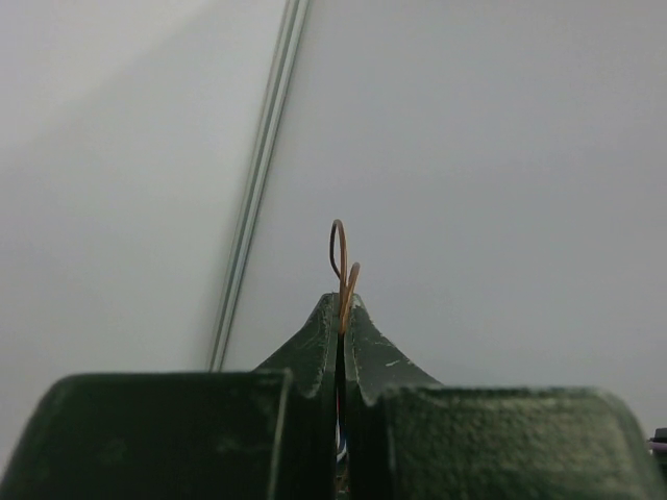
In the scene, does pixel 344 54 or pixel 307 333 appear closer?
pixel 307 333

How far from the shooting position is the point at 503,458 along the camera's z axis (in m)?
0.030

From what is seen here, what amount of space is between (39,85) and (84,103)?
5.1cm

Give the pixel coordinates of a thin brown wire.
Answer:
(339, 251)

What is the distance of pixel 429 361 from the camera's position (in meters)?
0.754

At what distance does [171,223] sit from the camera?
64.3cm

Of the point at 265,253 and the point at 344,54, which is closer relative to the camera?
the point at 344,54

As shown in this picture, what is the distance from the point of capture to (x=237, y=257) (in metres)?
0.833

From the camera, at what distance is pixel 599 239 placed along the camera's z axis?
61.9 cm

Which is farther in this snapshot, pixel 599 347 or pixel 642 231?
pixel 599 347

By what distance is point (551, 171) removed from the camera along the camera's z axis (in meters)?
0.624

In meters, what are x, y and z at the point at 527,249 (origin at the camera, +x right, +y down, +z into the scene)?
(0.307, -0.002, 0.658)

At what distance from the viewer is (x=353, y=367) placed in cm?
8.1

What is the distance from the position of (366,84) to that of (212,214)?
35.4cm

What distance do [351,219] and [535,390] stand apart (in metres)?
0.722

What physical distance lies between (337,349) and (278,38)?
0.748 m

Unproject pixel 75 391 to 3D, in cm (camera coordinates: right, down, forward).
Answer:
(-2.2, 1.2, 3.3)

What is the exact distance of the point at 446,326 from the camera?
0.729m
